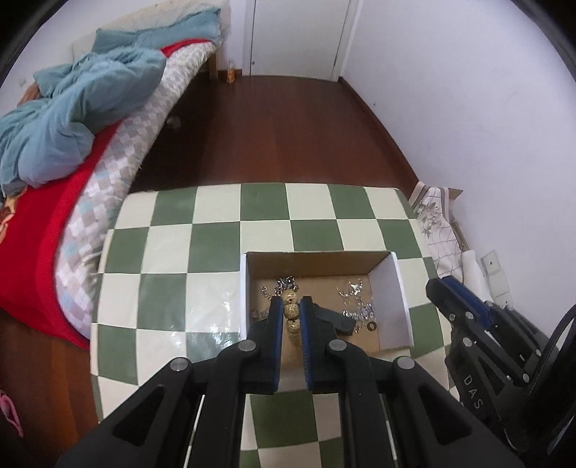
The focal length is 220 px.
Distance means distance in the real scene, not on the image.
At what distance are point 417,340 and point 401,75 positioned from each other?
4.733ft

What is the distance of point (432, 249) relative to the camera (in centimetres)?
62.3

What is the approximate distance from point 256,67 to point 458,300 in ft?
7.460

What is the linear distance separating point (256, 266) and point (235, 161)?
899 mm

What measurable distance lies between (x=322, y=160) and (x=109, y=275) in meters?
1.072

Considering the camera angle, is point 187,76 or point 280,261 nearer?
point 280,261

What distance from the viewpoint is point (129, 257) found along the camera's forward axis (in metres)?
0.273

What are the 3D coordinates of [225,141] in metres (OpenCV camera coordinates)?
(-0.352, -0.562, 1.078)

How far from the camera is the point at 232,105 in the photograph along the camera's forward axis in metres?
1.284

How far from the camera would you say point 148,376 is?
0.667 feet

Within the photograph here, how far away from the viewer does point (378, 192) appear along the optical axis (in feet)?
1.314

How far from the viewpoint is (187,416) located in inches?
1.81

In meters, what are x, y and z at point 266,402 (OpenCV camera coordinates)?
(-0.029, 0.190, 0.215)

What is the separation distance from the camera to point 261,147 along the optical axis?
1.080 metres

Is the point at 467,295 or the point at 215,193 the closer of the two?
the point at 467,295

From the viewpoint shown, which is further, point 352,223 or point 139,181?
point 139,181

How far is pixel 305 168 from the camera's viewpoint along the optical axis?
1045 mm

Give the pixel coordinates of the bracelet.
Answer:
(291,312)
